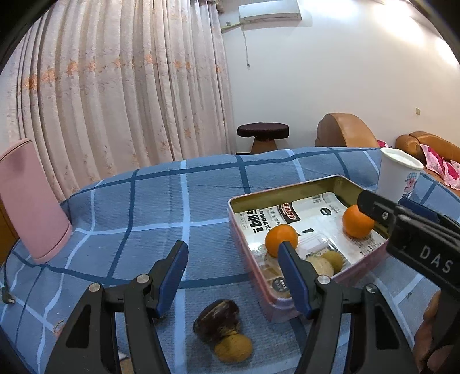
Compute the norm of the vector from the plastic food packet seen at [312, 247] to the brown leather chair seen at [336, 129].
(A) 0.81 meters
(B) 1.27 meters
B
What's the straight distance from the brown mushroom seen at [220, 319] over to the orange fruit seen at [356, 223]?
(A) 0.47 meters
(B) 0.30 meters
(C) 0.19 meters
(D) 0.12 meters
C
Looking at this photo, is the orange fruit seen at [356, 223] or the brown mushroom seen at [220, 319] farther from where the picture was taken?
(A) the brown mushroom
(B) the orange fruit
B
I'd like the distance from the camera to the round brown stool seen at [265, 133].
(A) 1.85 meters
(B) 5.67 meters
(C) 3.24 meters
A
